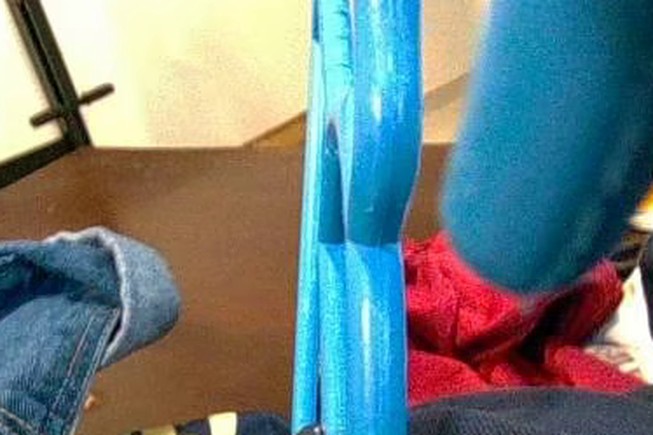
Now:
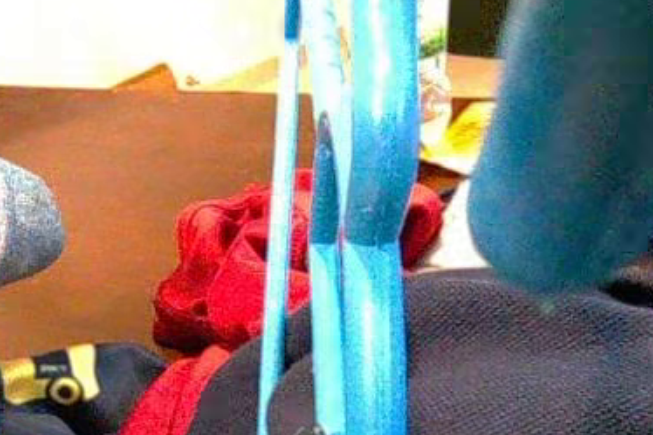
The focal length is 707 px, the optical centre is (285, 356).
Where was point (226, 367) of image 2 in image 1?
out of view
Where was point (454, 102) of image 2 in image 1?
hidden
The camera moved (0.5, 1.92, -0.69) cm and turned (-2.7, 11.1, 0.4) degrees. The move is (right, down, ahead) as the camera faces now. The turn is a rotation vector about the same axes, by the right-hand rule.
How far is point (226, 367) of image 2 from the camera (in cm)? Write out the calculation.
Same point in image 1: out of view, so can't triangulate
Estimated depth ≈ 14.5 cm
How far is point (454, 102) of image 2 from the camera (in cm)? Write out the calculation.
Same point in image 1: hidden, so can't triangulate
Estimated depth ≈ 55.1 cm
